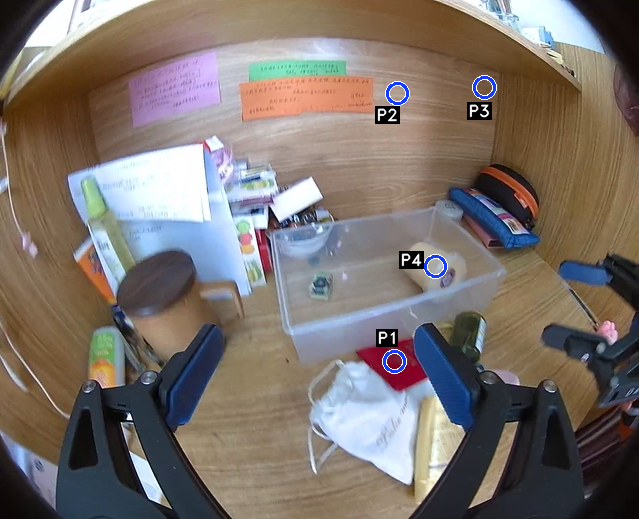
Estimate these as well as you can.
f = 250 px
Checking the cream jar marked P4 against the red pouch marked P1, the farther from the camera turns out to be the cream jar.
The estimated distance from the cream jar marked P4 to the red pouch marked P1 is 120mm.
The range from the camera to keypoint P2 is 332mm.
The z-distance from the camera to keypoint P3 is 330mm.
